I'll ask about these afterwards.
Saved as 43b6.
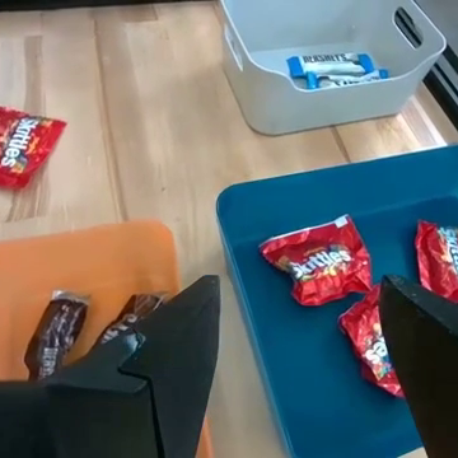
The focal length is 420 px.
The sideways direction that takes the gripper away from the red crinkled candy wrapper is left.
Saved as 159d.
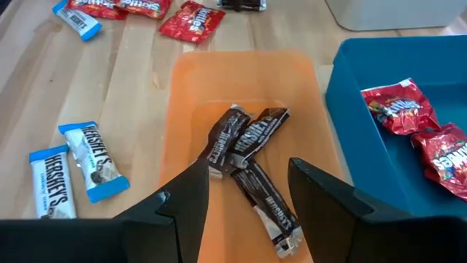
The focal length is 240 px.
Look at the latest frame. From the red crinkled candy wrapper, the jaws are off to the left as seen in the photo.
